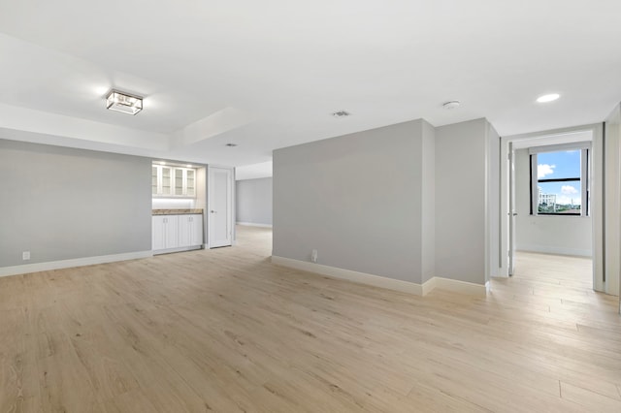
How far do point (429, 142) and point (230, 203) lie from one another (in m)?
5.77

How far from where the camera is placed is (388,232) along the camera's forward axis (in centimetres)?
388

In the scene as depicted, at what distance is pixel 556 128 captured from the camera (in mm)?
4059

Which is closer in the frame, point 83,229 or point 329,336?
point 329,336

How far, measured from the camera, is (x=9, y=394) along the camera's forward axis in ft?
5.56

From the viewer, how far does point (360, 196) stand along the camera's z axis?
420 cm

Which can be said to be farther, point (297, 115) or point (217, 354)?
point (297, 115)

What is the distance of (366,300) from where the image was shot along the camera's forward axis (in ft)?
11.2

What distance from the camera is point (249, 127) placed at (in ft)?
13.2

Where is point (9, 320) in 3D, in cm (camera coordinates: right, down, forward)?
(-312, 118, 280)

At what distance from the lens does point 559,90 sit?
2707 mm

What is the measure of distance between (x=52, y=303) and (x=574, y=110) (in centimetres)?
673

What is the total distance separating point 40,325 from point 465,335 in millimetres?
4097

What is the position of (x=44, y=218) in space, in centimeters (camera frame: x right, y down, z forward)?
(-488, 22, 496)

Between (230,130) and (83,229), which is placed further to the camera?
(83,229)

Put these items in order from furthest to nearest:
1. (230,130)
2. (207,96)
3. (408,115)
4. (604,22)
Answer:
(230,130)
(408,115)
(207,96)
(604,22)

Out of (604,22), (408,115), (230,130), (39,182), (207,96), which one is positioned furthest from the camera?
(39,182)

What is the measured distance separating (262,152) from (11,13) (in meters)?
4.23

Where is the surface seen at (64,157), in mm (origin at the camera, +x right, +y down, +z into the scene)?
(-4704, -937, 5176)

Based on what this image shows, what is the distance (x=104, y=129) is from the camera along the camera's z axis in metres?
4.68

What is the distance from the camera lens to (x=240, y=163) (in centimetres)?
725

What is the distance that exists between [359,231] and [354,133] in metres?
1.54

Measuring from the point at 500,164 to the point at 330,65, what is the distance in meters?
3.86
